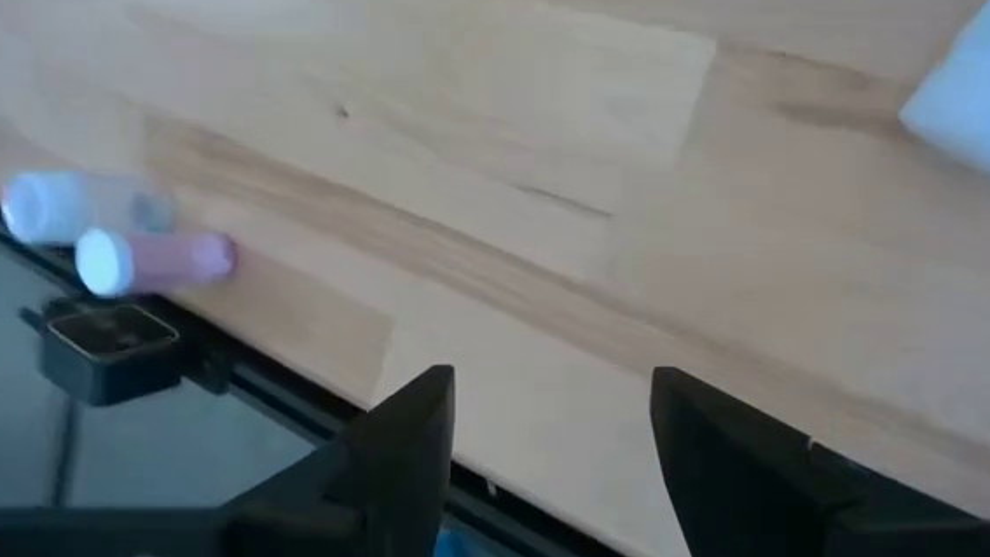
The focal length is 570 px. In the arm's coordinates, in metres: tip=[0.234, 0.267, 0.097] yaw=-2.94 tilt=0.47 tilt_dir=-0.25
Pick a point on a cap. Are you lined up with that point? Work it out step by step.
Cap: pixel (985, 107)
Going straight down, the gripper lands at: (656, 294)
Error right in the image ≈ 0.083 m
Error up in the image ≈ 0.058 m
Image right, in the arm's axes = (cos(yaw), sin(yaw)) = (cos(-2.94), sin(-2.94)) = (-0.980, -0.200)
Image up, in the arm's axes = (-sin(yaw), cos(yaw)) = (0.200, -0.980)
Move = error right × image right + error up × image up = 0.083 × (-0.980, -0.200) + 0.058 × (0.200, -0.980) = (-0.070, -0.073) m
Goal = tip + move = (0.234, 0.267) + (-0.070, -0.073) = (0.164, 0.194) m
Length of the move = √((-0.070)² + (-0.073)²) = 0.101 m
Lined up (within 0.02 m)? 0.101 ≥ 0.02, so no
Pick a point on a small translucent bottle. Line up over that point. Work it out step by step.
Small translucent bottle: pixel (128, 262)
Going straight down, the gripper lands at: (656, 294)
Error right in the image ≈ -0.204 m
Error up in the image ≈ 0.008 m
Image right, in the arm's axes = (cos(yaw), sin(yaw)) = (cos(-2.94), sin(-2.94)) = (-0.980, -0.200)
Image up, in the arm's axes = (-sin(yaw), cos(yaw)) = (0.200, -0.980)
Move = error right × image right + error up × image up = -0.204 × (-0.980, -0.200) + 0.008 × (0.200, -0.980) = (0.202, 0.033) m
Goal = tip + move = (0.234, 0.267) + (0.202, 0.033) = (0.436, 0.300) m
Length of the move = √(0.202² + 0.033²) = 0.205 m
Lined up before the move (within 0.02 m)? 0.205 ≥ 0.02, so no
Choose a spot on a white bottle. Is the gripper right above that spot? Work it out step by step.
White bottle: pixel (58, 203)
Going straight down, the gripper lands at: (656, 294)
Error right in the image ≈ -0.252 m
Error up in the image ≈ 0.032 m
Image right, in the arm's axes = (cos(yaw), sin(yaw)) = (cos(-2.94), sin(-2.94)) = (-0.980, -0.200)
Image up, in the arm's axes = (-sin(yaw), cos(yaw)) = (0.200, -0.980)
Move = error right × image right + error up × image up = -0.252 × (-0.980, -0.200) + 0.032 × (0.200, -0.980) = (0.253, 0.019) m
Goal = tip + move = (0.234, 0.267) + (0.253, 0.019) = (0.487, 0.286) m
Length of the move = √(0.253² + 0.019²) = 0.254 m
Lined up (within 0.02 m)? 0.254 ≥ 0.02, so no
